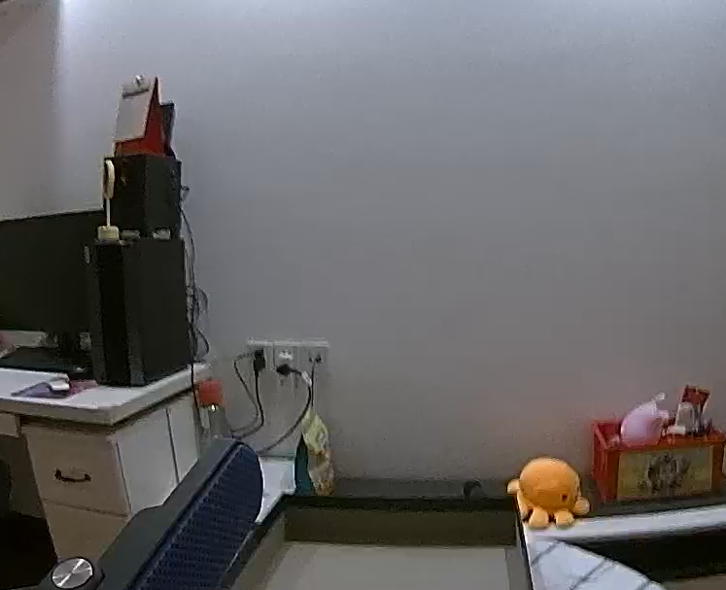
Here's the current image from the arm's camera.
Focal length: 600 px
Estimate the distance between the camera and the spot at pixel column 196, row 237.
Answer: 1.71m
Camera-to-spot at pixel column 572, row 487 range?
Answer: 1.27m
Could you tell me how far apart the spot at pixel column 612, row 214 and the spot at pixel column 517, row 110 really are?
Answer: 0.38m
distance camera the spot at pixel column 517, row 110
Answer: 1.49m
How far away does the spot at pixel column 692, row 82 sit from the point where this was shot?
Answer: 1.38m
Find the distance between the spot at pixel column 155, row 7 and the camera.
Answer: 1.71m
